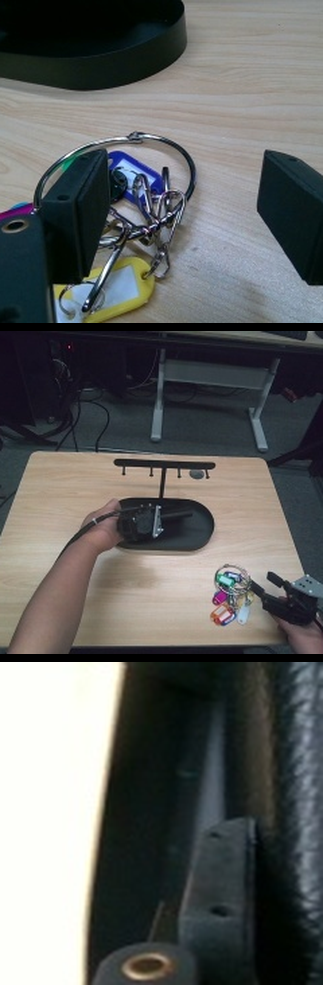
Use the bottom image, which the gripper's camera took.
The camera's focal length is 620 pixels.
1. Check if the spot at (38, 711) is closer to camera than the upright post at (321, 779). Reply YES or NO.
NO
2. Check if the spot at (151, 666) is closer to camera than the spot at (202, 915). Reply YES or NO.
NO
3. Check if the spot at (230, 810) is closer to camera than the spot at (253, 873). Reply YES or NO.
NO
